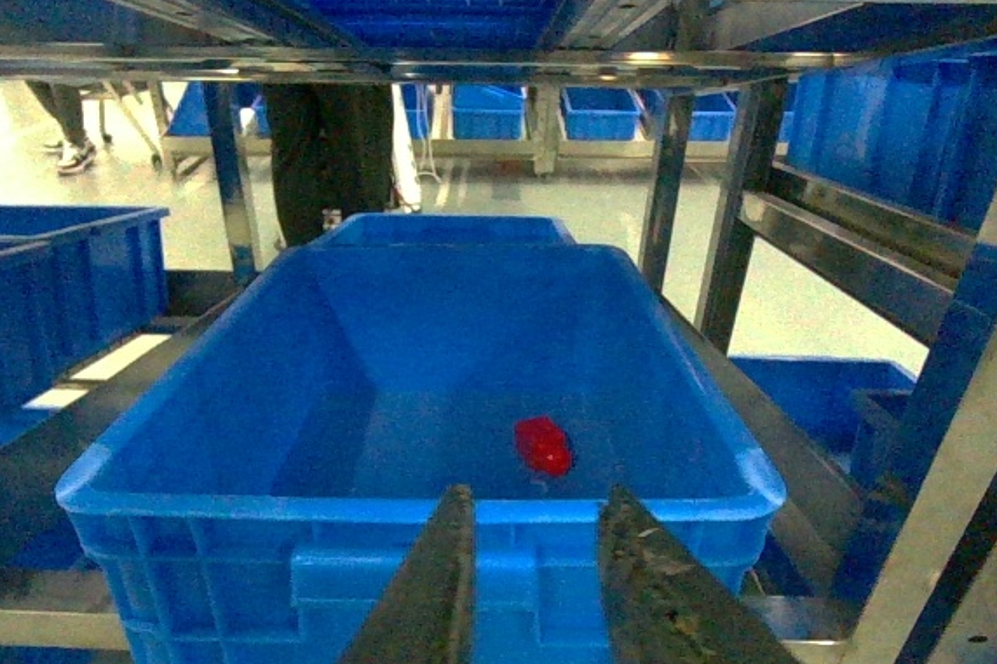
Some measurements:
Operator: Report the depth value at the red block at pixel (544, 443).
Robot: 606 mm
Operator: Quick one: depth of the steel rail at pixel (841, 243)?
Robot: 758 mm
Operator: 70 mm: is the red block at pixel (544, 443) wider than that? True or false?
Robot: False
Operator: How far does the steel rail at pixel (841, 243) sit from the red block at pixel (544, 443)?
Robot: 425 mm
